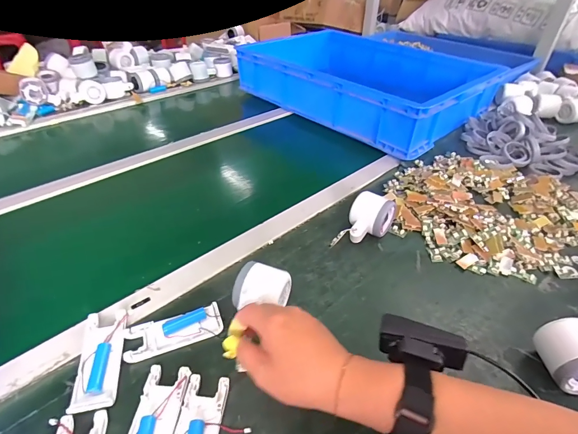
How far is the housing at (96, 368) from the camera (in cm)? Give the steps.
Opposite edges: (115, 311), (92, 410)
Actual size ≈ 10.7 cm
Size in pixels = √((115 − 92)² + (410 − 311)²) = 102 px
Focal length ≈ 340 px
Depth = focal length × actual size ÷ size in pixels = 340 × 10.7 ÷ 102 = 35.7 cm
